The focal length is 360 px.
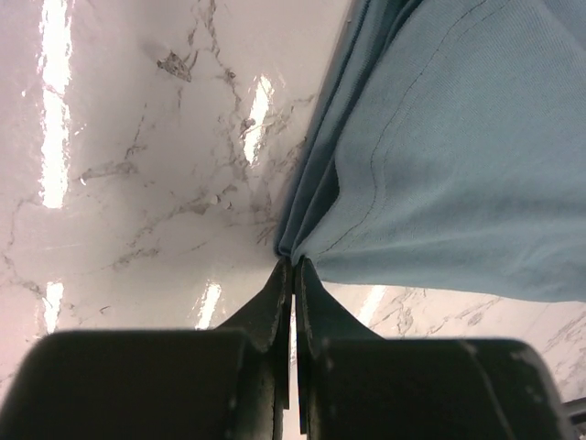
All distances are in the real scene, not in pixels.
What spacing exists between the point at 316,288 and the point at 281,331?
1.26 inches

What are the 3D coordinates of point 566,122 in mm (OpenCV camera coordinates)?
(126, -46, 166)

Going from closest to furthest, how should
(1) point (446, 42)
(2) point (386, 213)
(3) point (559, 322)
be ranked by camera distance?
(1) point (446, 42) < (2) point (386, 213) < (3) point (559, 322)

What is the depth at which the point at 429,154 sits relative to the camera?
5.92 inches

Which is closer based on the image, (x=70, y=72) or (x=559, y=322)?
(x=70, y=72)

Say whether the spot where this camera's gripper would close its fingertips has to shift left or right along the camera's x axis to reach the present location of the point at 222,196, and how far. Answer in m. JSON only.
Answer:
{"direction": "left", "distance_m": 0.026}

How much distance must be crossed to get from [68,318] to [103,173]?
0.061 m

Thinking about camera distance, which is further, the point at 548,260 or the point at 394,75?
the point at 548,260

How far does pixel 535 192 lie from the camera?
0.186 metres

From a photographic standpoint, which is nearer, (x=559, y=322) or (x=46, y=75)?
(x=46, y=75)

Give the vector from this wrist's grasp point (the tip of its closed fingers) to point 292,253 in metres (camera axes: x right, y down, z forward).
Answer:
(-0.001, -0.005, 0.001)

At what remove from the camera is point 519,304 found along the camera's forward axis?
26.1cm

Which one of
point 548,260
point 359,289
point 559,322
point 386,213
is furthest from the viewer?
point 559,322

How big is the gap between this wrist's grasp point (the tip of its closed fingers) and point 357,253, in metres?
0.034

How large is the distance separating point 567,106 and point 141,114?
17.8 centimetres

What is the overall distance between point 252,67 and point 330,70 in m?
0.027

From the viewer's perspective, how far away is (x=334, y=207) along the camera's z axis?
14.5 cm

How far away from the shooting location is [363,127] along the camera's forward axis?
0.133 m

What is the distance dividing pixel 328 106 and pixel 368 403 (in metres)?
0.110

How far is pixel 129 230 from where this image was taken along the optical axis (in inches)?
4.85

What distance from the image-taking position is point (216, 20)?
9.9cm

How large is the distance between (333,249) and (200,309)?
63mm

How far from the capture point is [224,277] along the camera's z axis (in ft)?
0.489

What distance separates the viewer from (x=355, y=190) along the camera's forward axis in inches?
5.68

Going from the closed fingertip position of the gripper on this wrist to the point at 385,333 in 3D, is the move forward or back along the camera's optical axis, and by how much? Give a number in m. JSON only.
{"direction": "forward", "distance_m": 0.066}

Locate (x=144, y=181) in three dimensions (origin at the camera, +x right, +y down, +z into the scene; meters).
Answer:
(-0.050, -0.013, 0.116)

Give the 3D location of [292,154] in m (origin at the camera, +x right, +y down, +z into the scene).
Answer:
(-0.002, -0.024, 0.130)
